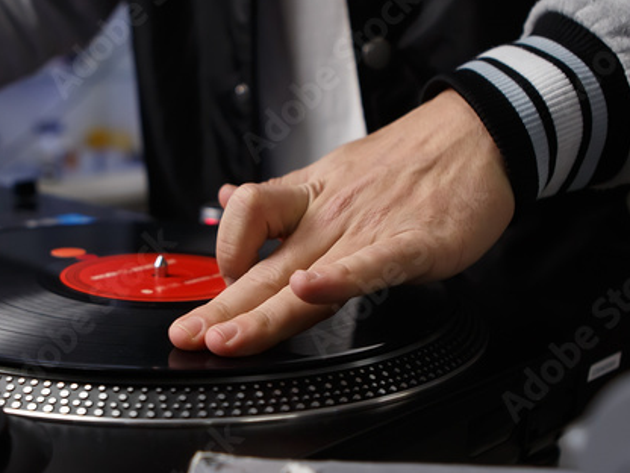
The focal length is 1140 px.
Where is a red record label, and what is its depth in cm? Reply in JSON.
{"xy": [146, 276], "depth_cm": 66.0}
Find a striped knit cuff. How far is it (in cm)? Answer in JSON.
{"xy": [550, 108], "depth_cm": 56.3}
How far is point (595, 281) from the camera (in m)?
0.832
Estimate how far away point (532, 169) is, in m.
0.569
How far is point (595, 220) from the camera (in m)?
0.824
